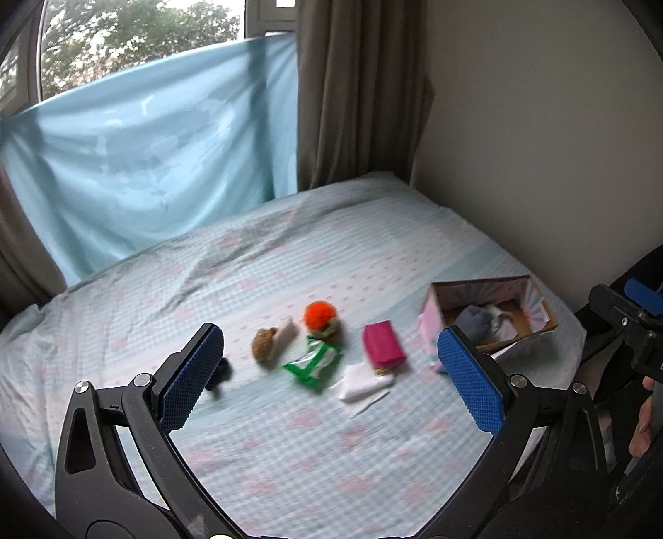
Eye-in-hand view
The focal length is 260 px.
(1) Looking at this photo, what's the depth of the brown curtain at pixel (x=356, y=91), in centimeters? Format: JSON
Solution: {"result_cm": 78.6}
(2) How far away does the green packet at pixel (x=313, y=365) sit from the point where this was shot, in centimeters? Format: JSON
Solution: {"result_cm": 43.7}
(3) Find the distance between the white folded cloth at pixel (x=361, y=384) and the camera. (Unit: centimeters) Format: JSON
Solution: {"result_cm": 43.4}
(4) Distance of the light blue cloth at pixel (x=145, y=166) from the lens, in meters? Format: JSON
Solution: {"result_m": 0.673}
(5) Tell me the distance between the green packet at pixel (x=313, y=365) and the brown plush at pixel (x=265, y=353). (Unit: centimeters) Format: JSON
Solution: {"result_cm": 9.9}
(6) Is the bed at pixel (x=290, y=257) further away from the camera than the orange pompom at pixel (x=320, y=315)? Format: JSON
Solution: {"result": true}
